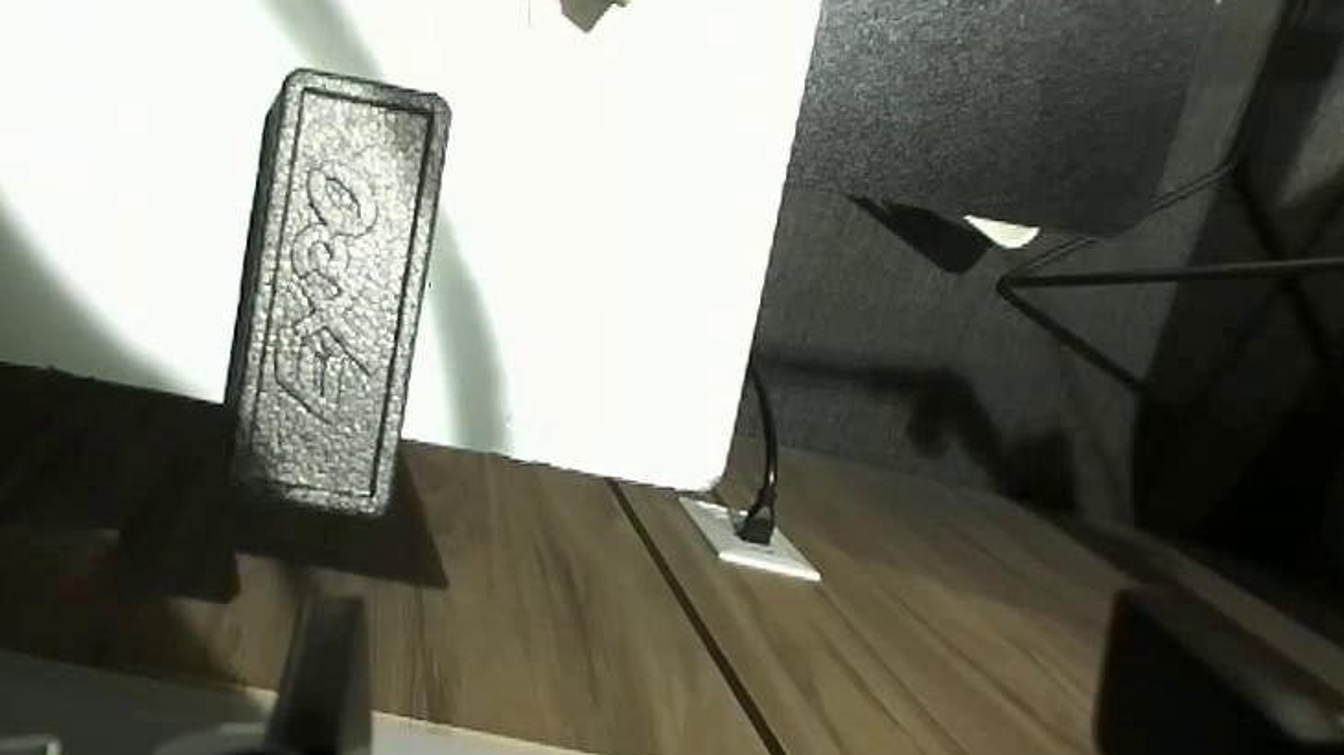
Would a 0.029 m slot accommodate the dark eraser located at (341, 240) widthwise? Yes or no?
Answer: No
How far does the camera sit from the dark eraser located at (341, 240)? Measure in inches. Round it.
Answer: 16 in
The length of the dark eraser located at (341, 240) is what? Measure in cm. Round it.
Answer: 13 cm
